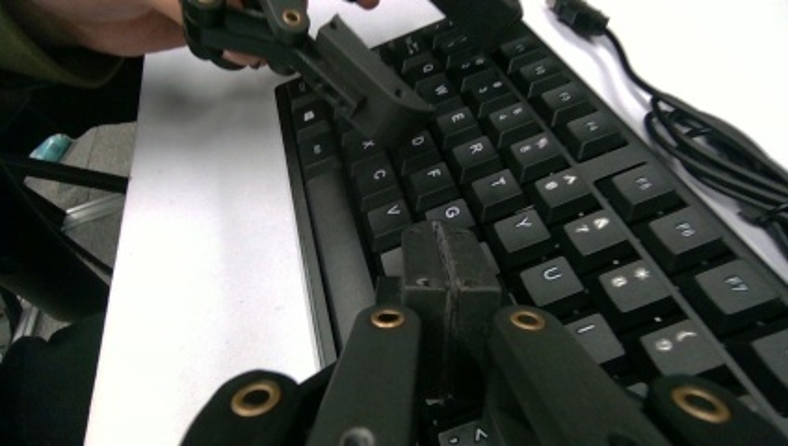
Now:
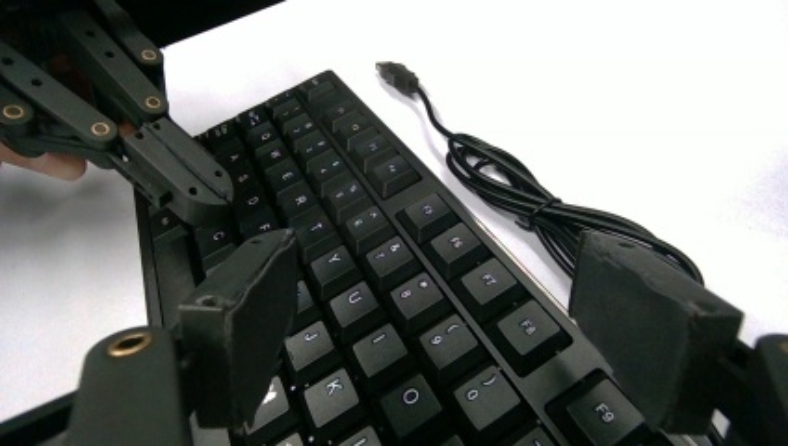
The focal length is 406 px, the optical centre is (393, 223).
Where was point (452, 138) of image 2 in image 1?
[658, 97]
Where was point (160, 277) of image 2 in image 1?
[316, 210]
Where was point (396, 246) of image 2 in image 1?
[603, 221]
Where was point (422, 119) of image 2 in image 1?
[606, 69]
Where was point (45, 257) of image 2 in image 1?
[189, 168]
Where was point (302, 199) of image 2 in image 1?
[477, 147]
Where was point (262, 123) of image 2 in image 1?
[422, 53]
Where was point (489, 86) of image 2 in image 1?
[698, 36]
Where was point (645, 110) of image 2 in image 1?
out of view
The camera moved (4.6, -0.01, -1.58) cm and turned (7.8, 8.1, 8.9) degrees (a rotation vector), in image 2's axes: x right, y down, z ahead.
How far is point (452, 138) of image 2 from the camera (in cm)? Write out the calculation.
Same point in image 1: (658, 97)
Lens distortion: small
Corrected for the turn = (658, 97) rotated by (-7.8, -8.1, -8.9) degrees = (560, 131)
Disparity in x = 560 - 452 = 108 px
Pixels from centre = 560 - 393 = 167 px
Depth = (focal length * move right - pixels from centre * move ahead) / disparity = (406 * 4.6 - 167 * (-1.58)) / 108 = (1867.6 - (-263.86)) / 108 = 2131.46 / 108 = 19.7 cm
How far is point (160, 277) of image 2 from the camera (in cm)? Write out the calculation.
Same point in image 1: (316, 210)
Lens distortion: small
Corrected for the turn = (316, 210) rotated by (-7.8, -8.1, -8.9) degrees = (257, 283)
Disparity in x = 257 - 160 = 97 px
Pixels from centre = 257 - 393 = -136 px
Depth = (focal length * move right - pixels from centre * move ahead) / disparity = (406 * 4.6 - (-136) * (-1.58)) / 97 = (1867.6 - 214.88) / 97 = 1652.72 / 97 = 17.0 cm
